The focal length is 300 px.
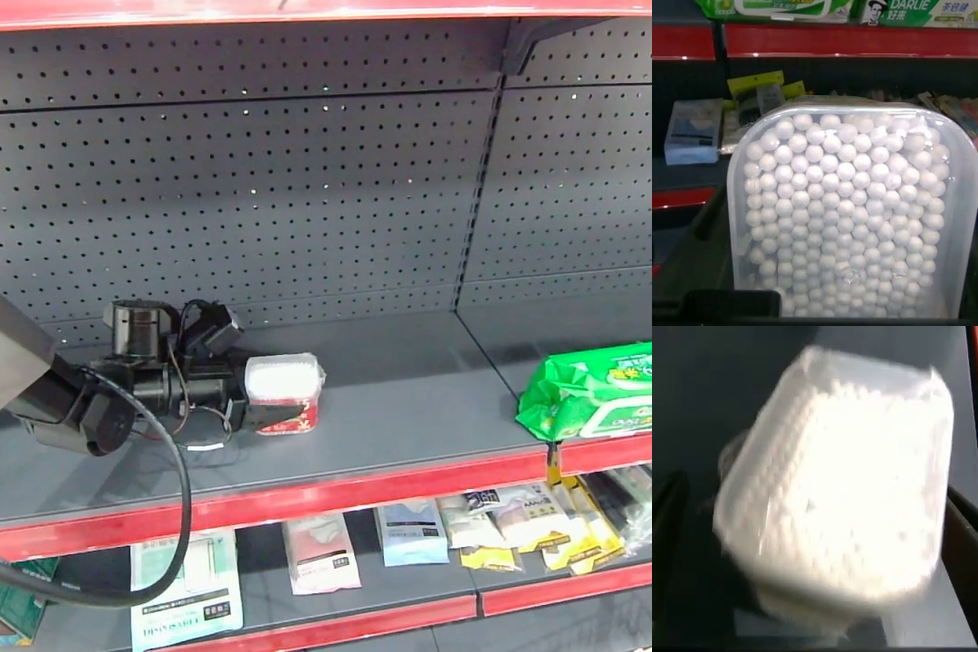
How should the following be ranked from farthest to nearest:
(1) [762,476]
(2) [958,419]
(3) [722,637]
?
(2) [958,419] → (3) [722,637] → (1) [762,476]

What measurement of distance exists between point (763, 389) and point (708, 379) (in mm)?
51

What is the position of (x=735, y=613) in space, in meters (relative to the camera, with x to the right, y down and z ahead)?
(-0.039, 0.062, 0.144)

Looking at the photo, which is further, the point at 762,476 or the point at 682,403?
the point at 682,403

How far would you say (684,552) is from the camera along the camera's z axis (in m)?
0.159

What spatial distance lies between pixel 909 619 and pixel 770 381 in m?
0.195

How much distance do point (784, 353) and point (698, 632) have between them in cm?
22.9

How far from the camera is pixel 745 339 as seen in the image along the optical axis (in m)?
0.279

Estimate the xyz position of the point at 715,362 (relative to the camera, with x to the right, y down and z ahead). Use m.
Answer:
(-0.088, -0.112, 0.258)

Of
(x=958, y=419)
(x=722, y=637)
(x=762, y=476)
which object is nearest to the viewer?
(x=762, y=476)

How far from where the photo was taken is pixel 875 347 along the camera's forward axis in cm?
27.0

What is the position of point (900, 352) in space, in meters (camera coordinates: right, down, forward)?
(0.072, -0.116, 0.265)

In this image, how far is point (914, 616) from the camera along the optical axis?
147 mm

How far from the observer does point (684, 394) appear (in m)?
0.233

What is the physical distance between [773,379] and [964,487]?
0.531ft

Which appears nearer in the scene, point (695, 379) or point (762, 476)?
point (762, 476)

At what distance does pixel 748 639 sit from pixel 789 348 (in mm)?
238

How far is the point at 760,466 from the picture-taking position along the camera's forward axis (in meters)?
0.092

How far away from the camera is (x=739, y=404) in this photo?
227 mm

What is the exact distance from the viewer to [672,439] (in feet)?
0.674

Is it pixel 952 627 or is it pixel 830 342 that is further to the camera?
pixel 830 342

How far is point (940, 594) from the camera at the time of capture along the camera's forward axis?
15.4cm

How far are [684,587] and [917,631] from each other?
0.116 m
